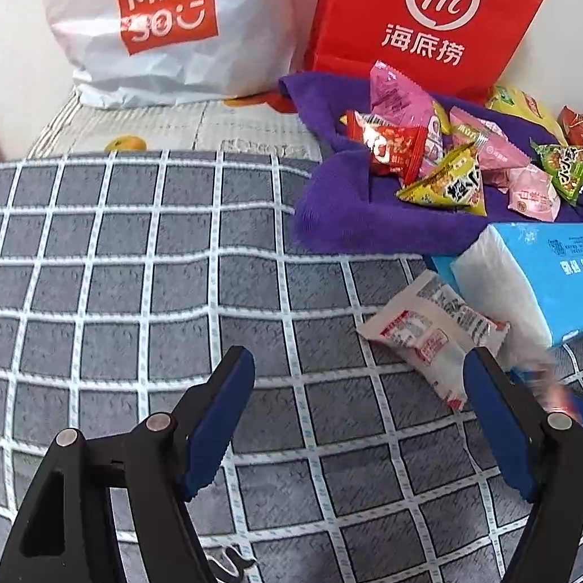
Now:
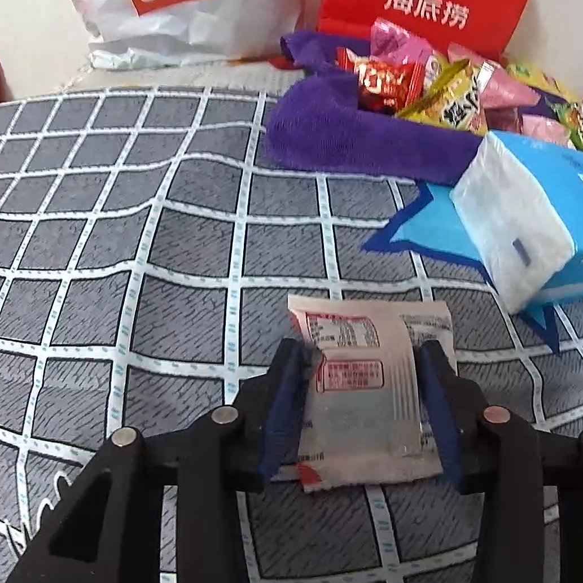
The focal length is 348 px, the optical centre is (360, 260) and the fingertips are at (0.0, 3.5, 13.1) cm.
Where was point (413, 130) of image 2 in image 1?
[425, 218]
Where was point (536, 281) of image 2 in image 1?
[520, 356]
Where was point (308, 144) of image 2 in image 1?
[336, 236]
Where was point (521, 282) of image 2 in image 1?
[509, 353]
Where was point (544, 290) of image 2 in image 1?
[526, 361]
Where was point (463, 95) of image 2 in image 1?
[466, 173]
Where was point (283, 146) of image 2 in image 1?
[312, 238]
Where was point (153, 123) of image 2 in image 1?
[173, 200]
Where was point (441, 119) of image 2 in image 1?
[444, 194]
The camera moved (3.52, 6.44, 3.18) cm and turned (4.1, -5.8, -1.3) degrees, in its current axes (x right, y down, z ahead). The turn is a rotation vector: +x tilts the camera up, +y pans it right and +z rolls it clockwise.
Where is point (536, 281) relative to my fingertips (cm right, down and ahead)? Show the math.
In image 1: (520, 356)
Lens distortion: too large to triangulate
Depth ≈ 14.3 cm
Right of the camera ≈ 8.0 cm
Down from the camera ≈ 1.0 cm
Offset = (right, down, depth) - fingertips = (8.0, 1.0, 14.3) - (0.0, 3.5, 13.1) = (8.0, -2.5, 1.2) cm
Is that point where the fingertips would close? no
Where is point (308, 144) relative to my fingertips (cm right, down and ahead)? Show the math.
In image 1: (336, 236)
Lens distortion: small
With the camera's turn undone = (336, 236) rotated by (-4.1, 5.8, 1.3) degrees = (372, 261)
Disparity in y = 261 - 144 = 117 px
Pixels from centre = 261 - 260 = 1 px
Depth = (focal length * move down - pixels from centre * move ahead) / disparity = (348 * 6.44 - 1 * 3.18) / 117 = (2241.12 - 3.18) / 117 = 2237.94 / 117 = 19.1 cm
Right of the camera ≈ -2.9 cm
Down from the camera ≈ -6.7 cm
Offset = (right, down, depth) - fingertips = (-2.9, -6.7, 19.1) - (0.0, 3.5, 13.1) = (-2.9, -10.2, 6.0) cm
Is that point where the fingertips would close? no
